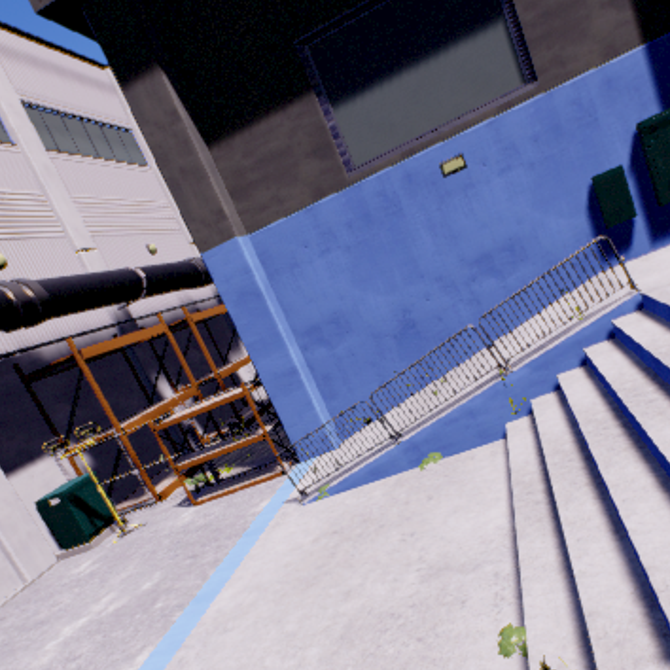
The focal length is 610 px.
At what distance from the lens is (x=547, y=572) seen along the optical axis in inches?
200

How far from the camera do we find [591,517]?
5.23 meters

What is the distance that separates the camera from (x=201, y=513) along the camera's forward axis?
13406 millimetres

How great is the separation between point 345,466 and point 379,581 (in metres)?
4.61

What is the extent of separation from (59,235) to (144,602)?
47.4 ft

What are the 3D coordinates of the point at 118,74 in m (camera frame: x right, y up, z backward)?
(-4.16, 4.93, -13.40)

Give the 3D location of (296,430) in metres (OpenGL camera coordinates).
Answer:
(-0.84, -2.27, -13.81)

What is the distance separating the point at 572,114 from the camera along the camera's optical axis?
39.1 feet

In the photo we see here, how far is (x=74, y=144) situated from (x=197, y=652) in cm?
2131

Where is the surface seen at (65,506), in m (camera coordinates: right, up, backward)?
(-6.37, -4.18, -14.54)

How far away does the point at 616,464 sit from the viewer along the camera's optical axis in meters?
5.52

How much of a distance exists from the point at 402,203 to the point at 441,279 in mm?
1720

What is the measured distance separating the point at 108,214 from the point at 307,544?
1835 centimetres

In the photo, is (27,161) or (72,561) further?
(27,161)

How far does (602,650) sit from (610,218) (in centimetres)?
997

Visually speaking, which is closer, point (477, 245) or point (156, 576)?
point (156, 576)

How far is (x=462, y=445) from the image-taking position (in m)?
9.86

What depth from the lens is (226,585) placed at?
28.3ft

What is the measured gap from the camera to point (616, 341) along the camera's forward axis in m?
8.79

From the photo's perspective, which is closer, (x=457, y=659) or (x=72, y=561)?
(x=457, y=659)

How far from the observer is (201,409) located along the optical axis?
543 inches

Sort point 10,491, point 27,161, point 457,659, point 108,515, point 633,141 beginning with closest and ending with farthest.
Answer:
point 457,659, point 633,141, point 10,491, point 108,515, point 27,161

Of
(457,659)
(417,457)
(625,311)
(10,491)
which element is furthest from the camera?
(10,491)
